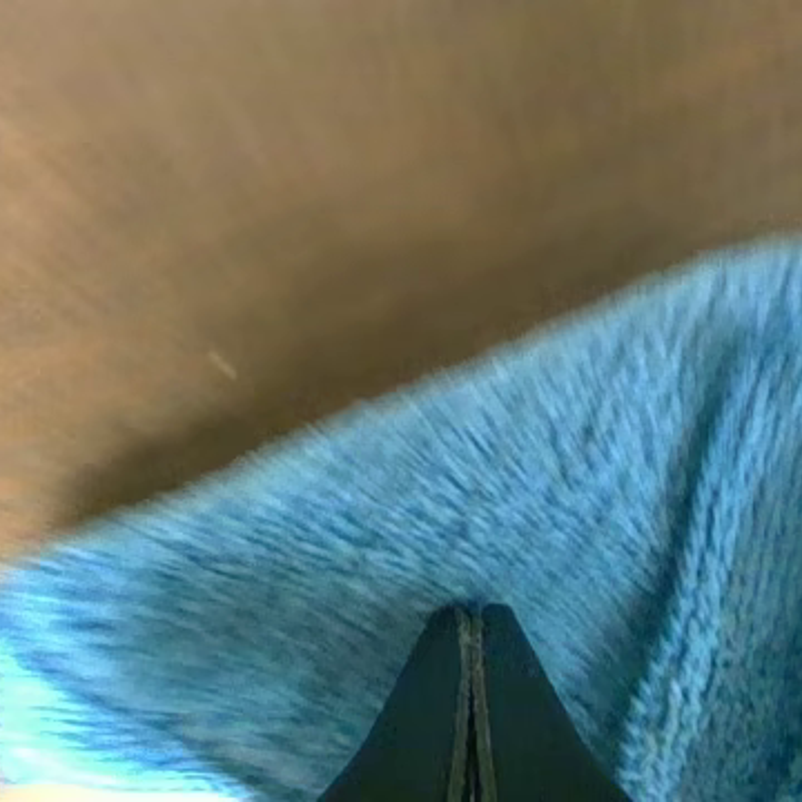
<question>How far must I translate sideways so my jaws align with the blue cloth at (787, 486) (inches)?</question>
<answer>1.9 inches to the right.</answer>
<question>Work out whether, in its camera frame, the gripper shifts up or down to point straight at the blue cloth at (787, 486).</question>
<answer>Up.</answer>
<question>The blue cloth at (787, 486) — how far ahead of the fingertips along the approach axis (inches)?</question>
<answer>0.7 inches.</answer>
